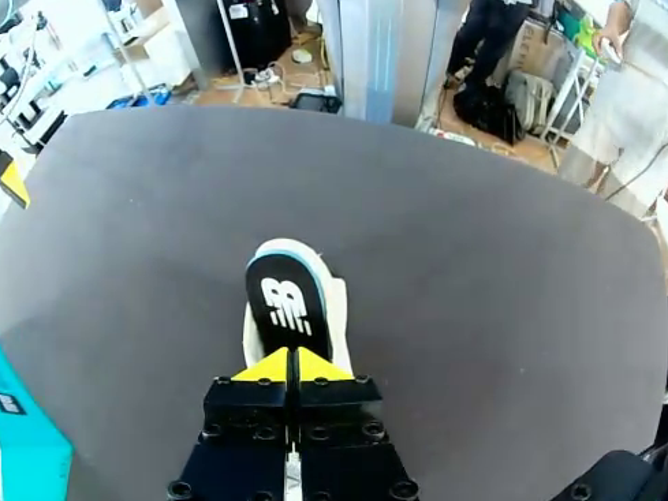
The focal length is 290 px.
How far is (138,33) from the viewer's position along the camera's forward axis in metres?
1.212

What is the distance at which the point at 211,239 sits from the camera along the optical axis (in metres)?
0.350

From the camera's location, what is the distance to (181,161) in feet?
1.355

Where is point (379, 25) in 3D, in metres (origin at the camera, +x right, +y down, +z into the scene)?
(0.118, -0.484, 0.484)

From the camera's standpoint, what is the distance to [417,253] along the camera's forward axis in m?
0.339

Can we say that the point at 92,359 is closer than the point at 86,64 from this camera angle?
Yes

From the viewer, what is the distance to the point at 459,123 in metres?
1.499

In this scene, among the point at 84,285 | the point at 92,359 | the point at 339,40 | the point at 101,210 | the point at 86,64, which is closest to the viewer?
the point at 92,359

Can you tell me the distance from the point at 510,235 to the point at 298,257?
1.004 feet

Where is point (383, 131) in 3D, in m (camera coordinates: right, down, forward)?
(0.082, -0.185, 0.426)

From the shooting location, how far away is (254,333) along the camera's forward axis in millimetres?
227

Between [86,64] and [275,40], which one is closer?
[275,40]

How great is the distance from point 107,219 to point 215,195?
0.207 meters

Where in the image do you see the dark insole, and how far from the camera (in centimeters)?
(286, 301), 22.2 centimeters

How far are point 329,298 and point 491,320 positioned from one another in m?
0.209

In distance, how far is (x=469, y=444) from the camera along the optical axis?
0.789 feet

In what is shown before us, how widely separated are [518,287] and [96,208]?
2.201ft

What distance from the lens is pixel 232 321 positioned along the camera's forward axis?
305 millimetres
